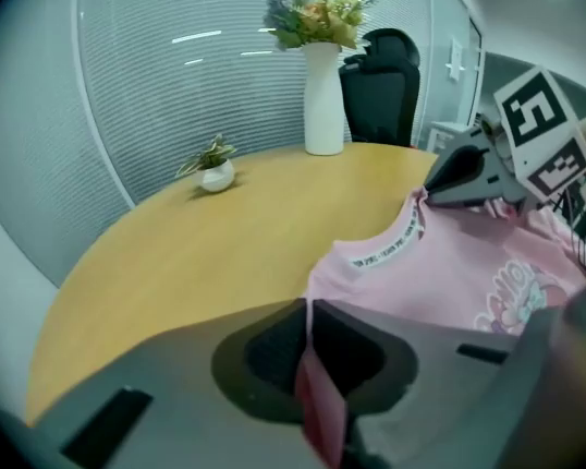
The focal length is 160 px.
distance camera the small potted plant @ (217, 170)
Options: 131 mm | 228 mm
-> 228 mm
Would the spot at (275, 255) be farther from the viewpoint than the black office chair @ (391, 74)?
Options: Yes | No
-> No
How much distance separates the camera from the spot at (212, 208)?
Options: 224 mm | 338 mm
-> 224 mm
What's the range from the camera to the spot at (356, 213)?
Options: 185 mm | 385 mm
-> 185 mm
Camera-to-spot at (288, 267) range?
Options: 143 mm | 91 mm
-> 143 mm
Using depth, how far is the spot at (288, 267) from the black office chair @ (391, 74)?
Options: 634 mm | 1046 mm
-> 634 mm
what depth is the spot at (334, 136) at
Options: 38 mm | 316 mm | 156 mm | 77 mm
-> 316 mm
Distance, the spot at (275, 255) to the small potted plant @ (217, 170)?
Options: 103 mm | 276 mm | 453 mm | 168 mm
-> 168 mm
